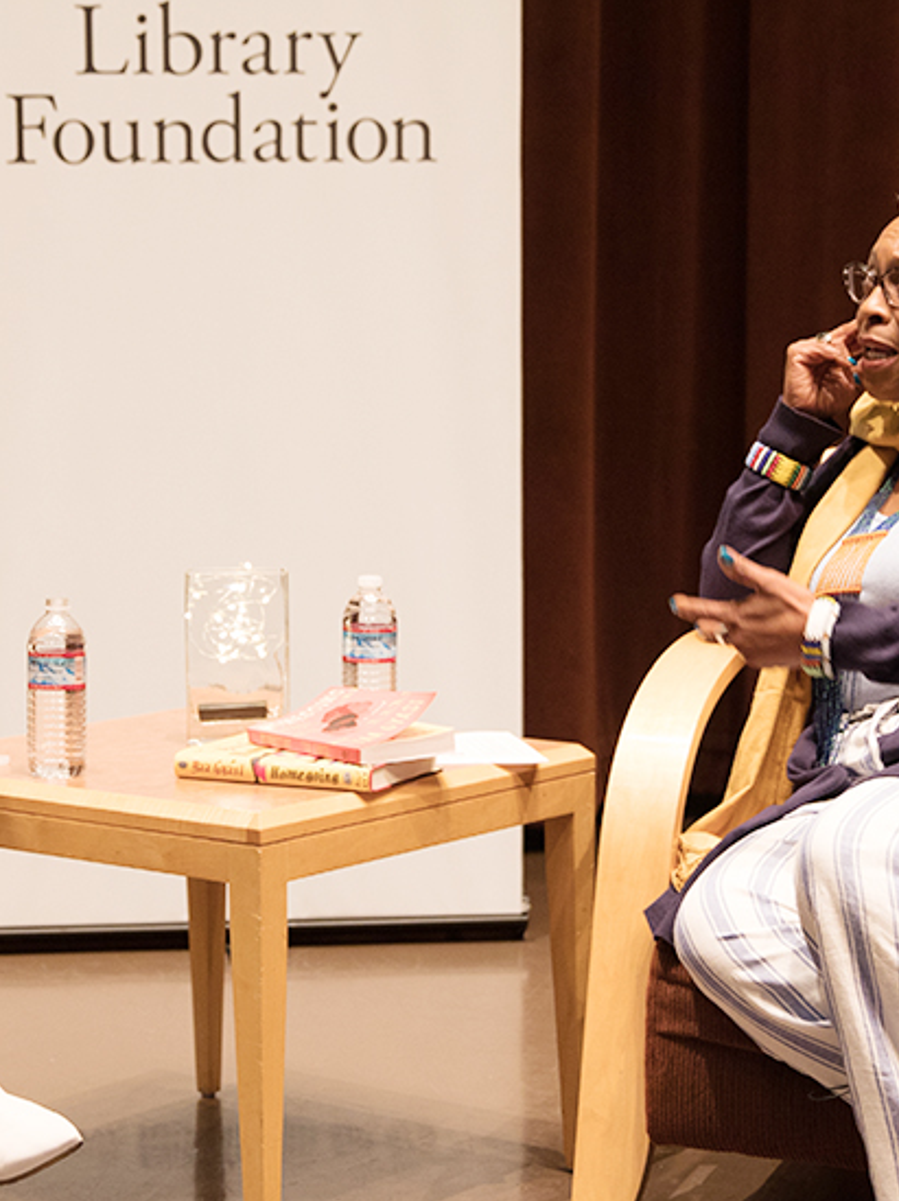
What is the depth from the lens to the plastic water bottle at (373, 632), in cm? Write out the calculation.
Edges: (369, 574), (369, 688)
True span across the line of sight ≈ 14.6 cm
Span in the image = 688 - 574 = 114 px
Focal length ≈ 2250 px
Depth = focal length × true span / span in the image = 2250 × 14.6 / 114 = 288.2 cm
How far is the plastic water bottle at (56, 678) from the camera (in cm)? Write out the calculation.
Edges: (56, 599), (56, 778)
True span across the line of sight ≈ 20.9 cm
Span in the image = 778 - 599 = 179 px
Depth = focal length × true span / span in the image = 2250 × 20.9 / 179 = 262.7 cm
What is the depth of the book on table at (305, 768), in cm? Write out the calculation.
Edges: (179, 750), (436, 769)
True span across the line of sight ≈ 29.0 cm
Span in the image = √((436 - 179)² + (769 - 750)²) = 258 px
Depth = focal length × true span / span in the image = 2250 × 29.0 / 258 = 252.9 cm
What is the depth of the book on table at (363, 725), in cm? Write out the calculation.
Edges: (248, 728), (452, 741)
True span across the line of sight ≈ 23.6 cm
Span in the image = √((452 - 248)² + (741 - 728)²) = 204 px
Depth = focal length × true span / span in the image = 2250 × 23.6 / 204 = 260.3 cm
